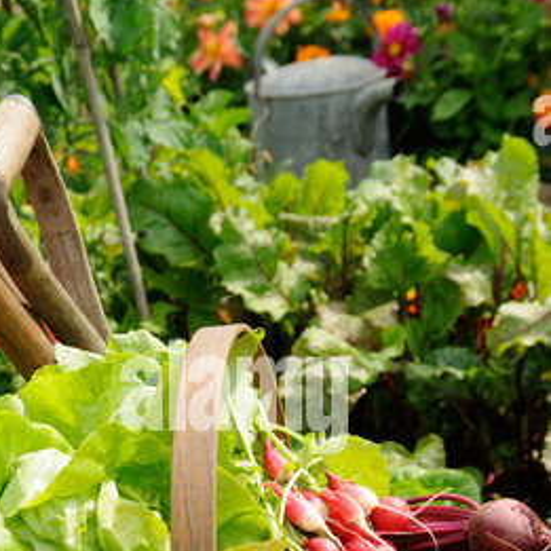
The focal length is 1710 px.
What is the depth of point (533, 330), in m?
1.61
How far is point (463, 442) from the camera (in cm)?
177.0
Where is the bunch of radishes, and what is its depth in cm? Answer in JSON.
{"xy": [343, 545], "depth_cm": 117.7}
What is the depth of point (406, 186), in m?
1.77
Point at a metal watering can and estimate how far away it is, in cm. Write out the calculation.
Location: (319, 106)
Opposite edges: (254, 60), (389, 155)
Apparent size = sqrt((389 - 254)^2 + (155 - 60)^2) = 165 px
Actual size ≈ 25.0 cm
Depth = focal length * actual size / apparent size = 1710 * 25.0 / 165 = 259.1 cm
